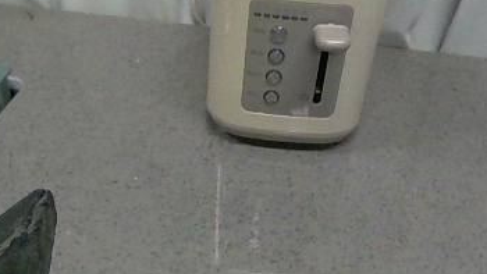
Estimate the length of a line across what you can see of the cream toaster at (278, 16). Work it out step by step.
Actual span ≈ 14.4 cm
Edge pixels: (209, 12), (380, 24)
Span in pixels = sqrt((380 - 209)^2 + (24 - 12)^2) = 171 px
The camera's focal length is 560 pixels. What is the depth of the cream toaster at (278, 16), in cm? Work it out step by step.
Depth = focal length * actual span / span in pixels = 560 * 14.4 / 171 = 47.2 cm
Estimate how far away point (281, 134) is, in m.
0.517
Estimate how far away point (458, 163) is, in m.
0.533
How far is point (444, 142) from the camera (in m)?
0.560
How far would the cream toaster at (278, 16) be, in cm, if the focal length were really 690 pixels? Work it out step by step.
Depth = focal length * actual span / span in pixels = 690 * 14.4 / 171 = 58.1 cm
